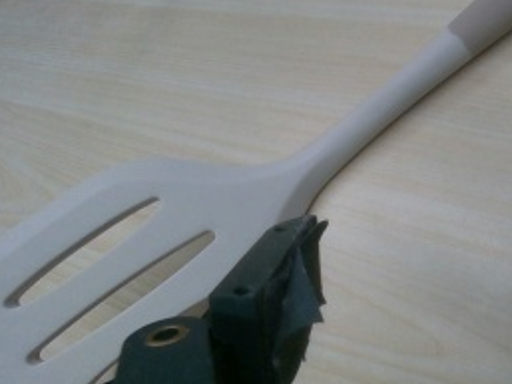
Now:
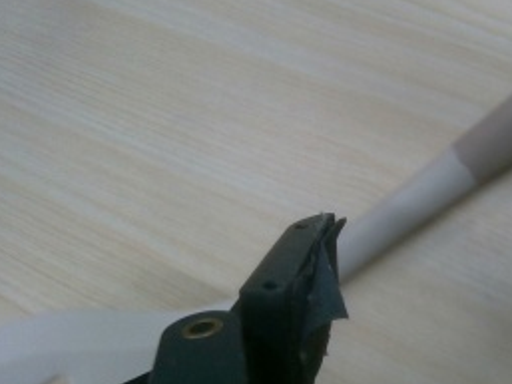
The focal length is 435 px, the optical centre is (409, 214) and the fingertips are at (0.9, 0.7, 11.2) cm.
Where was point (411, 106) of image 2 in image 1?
[415, 18]
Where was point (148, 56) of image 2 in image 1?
[213, 32]
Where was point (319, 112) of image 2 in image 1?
[342, 39]
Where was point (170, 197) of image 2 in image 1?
[230, 117]
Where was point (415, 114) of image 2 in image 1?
[418, 22]
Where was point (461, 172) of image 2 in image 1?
[457, 48]
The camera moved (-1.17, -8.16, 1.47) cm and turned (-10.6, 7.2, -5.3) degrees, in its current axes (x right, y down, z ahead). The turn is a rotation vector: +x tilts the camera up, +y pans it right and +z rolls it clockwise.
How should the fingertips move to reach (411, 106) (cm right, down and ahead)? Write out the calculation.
In image 1: (415, 18)
Lens distortion: small
With the camera's turn undone = (415, 18) rotated by (10.6, -7.2, 5.3) degrees = (382, -91)
Disparity in y = -91 - 106 = -197 px
Pixels from centre = -91 - 214 = -305 px
Depth = (focal length * move down - pixels from centre * move ahead) / disparity = (435 * (-8.16) - (-305) * 1.47) / (-197) = (-3549.6 - (-448.35)) / (-197) = -3101.25 / (-197) = 15.7 cm
Right of the camera = (x - centre x) * depth / focal length = (411 - 409) * 15.7 / 435 = 0.1 cm
Down from the camera = (y - centre y) * depth / focal length = (106 - 214) * 15.7 / 435 = -3.9 cm
Offset = (right, down, depth) - fingertips = (0.1, -3.9, 15.7) - (0.9, 0.7, 11.2) = (-0.8, -4.6, 4.5) cm
Would the fingertips close on that exact spot? no
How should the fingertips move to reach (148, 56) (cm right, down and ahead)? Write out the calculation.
In image 1: (213, 32)
Lens distortion: small
With the camera's turn undone = (213, 32) rotated by (10.6, -7.2, 5.3) degrees = (141, -114)
Disparity in y = -114 - 56 = -170 px
Pixels from centre = -114 - 214 = -328 px
Depth = (focal length * move down - pixels from centre * move ahead) / disparity = (435 * (-8.16) - (-328) * 1.47) / (-170) = (-3549.6 - (-482.16)) / (-170) = -3067.44 / (-170) = 18.0 cm
Right of the camera ~ -10.9 cm
Down from the camera ~ -6.7 cm
Offset = (right, down, depth) - fingertips = (-10.9, -6.7, 18.0) - (0.9, 0.7, 11.2) = (-11.8, -7.4, 6.8) cm
Would the fingertips close on that exact spot? no
